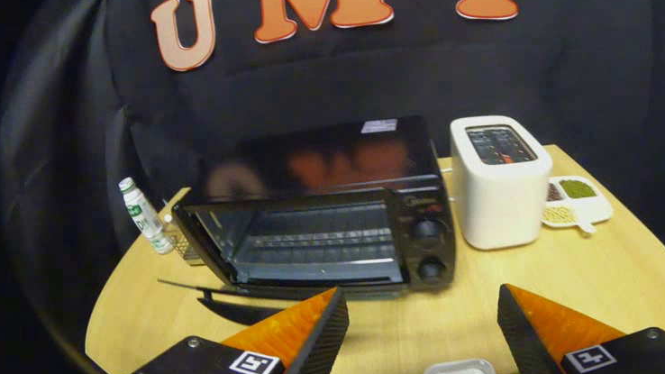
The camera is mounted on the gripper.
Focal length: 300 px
So is the black toaster oven @ (323, 214) further from the camera than 28 inches, would you say? Answer: no
Distance of the white toaster @ (499, 183) from the lens? Answer: about 12.0 inches
What's the distance from my viewpoint to the white divided dish @ (576, 201)? Answer: about 14.5 inches
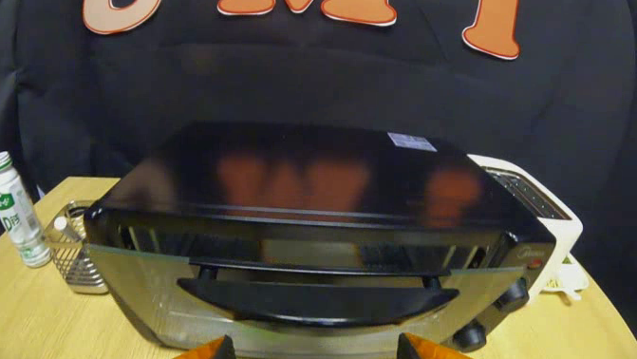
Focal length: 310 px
So is pixel (52, 281) further from the camera than 20 inches, would you say? Answer: no
Distance of pixel (349, 122) from the lens? Answer: about 23.9 inches
What's the distance from my viewpoint to pixel (346, 54)? Answer: about 21.4 inches
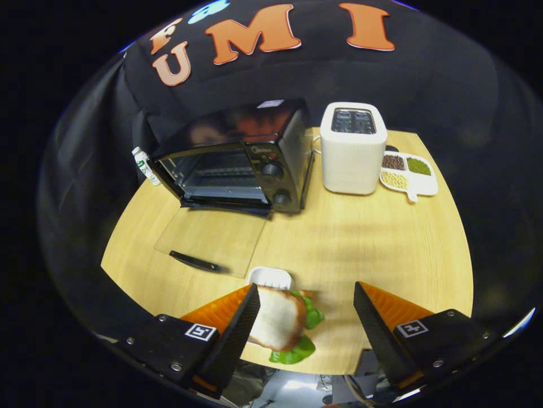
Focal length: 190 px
So is the white dish @ (271, 277) further from the camera than 6 inches, would you say? Answer: yes
Distance of the toaster oven @ (236, 158) from the lens? Answer: about 18.4 inches
What's the distance from my viewpoint to pixel (358, 217)? Answer: about 12.9 inches
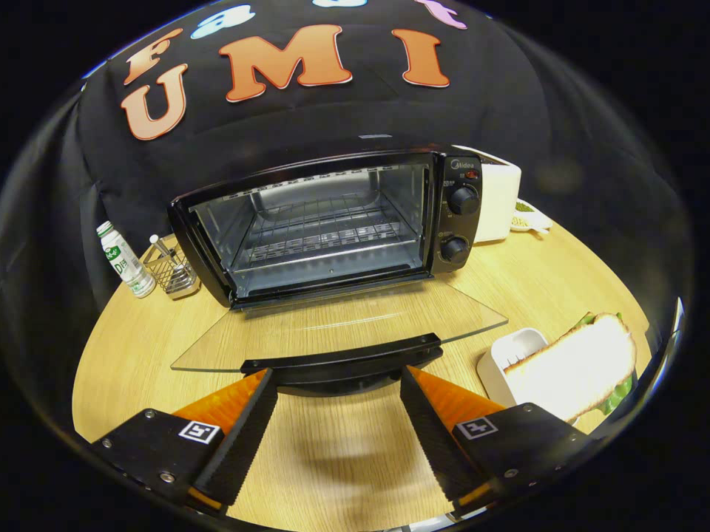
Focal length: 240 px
So is pixel (223, 311) further from the camera than 5 inches, would you say? Answer: yes
Distance of the small dish @ (529, 216) from the lens? Answer: about 17.1 inches
What's the distance from my viewpoint to the white tray @ (516, 347)? Answer: about 7.6 inches
